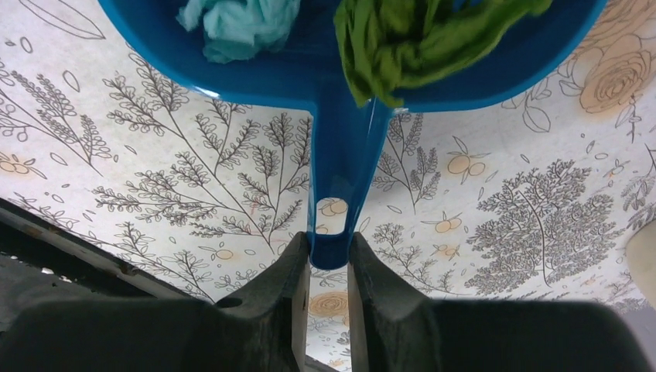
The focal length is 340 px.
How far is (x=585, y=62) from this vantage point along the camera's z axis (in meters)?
0.125

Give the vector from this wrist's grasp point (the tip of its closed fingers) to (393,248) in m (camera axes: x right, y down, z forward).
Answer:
(0.038, 0.017, 0.051)

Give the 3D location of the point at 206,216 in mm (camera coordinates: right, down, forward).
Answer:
(-59, 13, 160)

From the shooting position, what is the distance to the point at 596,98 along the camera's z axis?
13.8 cm

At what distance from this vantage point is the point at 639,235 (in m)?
0.224

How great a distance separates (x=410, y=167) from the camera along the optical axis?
0.153 meters

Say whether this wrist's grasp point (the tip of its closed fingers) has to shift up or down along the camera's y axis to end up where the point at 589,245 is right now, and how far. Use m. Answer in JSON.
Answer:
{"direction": "down", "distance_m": 0.020}

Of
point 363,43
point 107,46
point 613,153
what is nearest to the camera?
point 363,43

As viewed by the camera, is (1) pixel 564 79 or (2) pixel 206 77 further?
(1) pixel 564 79

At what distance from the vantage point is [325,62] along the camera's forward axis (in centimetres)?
9.3

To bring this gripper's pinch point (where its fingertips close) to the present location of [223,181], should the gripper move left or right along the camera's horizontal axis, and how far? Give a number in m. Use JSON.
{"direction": "left", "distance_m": 0.046}

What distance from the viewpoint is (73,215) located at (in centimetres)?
14.8

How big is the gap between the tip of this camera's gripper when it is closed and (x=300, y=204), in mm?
22

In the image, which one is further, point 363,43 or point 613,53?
point 613,53

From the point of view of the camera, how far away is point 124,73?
10.7 centimetres

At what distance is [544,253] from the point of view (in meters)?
0.230

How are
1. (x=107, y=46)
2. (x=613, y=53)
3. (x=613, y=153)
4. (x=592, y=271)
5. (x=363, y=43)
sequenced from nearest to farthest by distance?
(x=363, y=43)
(x=107, y=46)
(x=613, y=53)
(x=613, y=153)
(x=592, y=271)

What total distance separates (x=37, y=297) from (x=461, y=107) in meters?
0.239

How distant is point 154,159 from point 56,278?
0.353 feet

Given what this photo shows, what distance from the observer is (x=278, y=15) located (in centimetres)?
8.1

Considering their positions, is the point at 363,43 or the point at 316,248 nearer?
the point at 363,43

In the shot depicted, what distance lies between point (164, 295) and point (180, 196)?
0.102 m

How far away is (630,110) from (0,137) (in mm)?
250

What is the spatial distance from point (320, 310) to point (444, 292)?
0.095 m

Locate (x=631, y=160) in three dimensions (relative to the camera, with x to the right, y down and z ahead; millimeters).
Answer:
(155, -15, 170)

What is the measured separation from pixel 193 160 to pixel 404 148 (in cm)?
8.8

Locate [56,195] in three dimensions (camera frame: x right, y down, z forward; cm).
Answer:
(-11.5, 0.2, 13.9)
